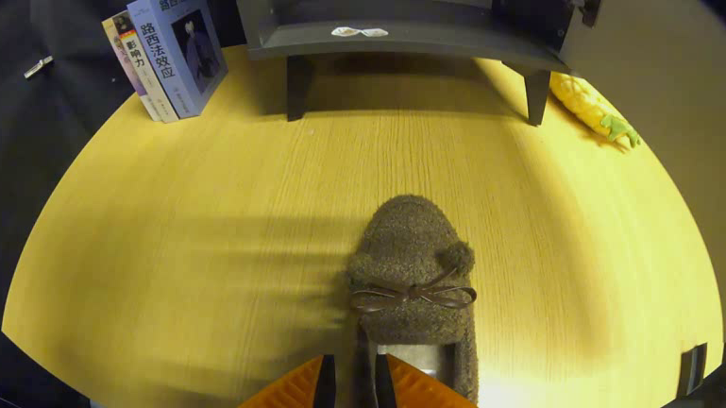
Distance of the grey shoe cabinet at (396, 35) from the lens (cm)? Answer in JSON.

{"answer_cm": 28}

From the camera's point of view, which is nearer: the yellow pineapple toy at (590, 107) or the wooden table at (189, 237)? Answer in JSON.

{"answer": "wooden table"}

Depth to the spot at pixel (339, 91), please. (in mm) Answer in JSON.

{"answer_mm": 430}

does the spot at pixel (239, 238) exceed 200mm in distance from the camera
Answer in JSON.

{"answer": true}

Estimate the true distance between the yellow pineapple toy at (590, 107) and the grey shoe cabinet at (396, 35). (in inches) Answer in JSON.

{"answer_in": 12}

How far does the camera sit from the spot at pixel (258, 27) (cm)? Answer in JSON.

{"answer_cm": 25}

